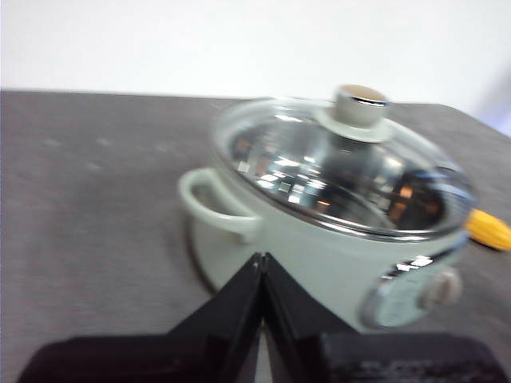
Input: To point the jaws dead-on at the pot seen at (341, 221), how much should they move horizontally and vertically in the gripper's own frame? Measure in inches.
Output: right: 2.1 inches, then down: 1.2 inches
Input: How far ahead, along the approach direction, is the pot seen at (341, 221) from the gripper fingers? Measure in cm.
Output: 10.3 centimetres
